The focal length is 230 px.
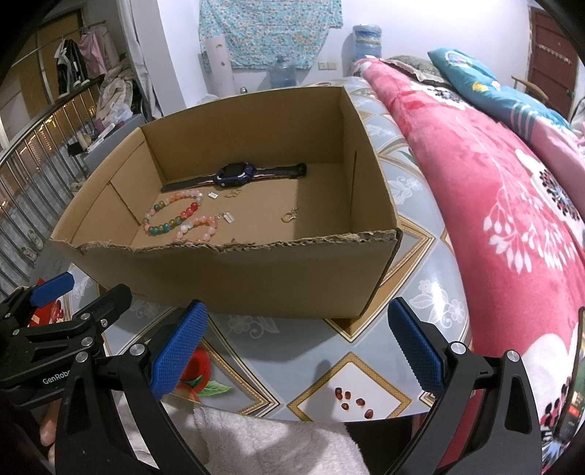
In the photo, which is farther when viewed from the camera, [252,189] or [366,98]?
[366,98]

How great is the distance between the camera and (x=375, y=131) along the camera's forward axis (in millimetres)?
328

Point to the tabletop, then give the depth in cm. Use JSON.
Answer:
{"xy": [431, 263], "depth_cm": 18.7}

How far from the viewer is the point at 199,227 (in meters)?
0.25

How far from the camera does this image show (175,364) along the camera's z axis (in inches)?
2.63

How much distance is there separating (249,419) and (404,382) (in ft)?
0.41

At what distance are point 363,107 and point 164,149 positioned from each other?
38.4 cm

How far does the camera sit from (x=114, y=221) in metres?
0.22

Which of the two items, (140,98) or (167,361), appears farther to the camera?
(140,98)

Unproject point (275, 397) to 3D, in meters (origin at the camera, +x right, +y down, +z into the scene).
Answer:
(-0.018, 0.121, 0.143)

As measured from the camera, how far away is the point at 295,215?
24.5 cm

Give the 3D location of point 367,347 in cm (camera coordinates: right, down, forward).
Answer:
(5.4, 8.5, 15.8)

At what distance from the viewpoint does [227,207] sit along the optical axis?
0.27 metres

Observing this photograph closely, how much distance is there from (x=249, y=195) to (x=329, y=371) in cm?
21.7

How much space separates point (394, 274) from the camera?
19.0cm

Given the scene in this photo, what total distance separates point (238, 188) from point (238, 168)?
0.03 metres

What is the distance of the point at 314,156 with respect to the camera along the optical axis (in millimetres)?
291

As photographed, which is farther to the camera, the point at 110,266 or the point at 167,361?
the point at 110,266
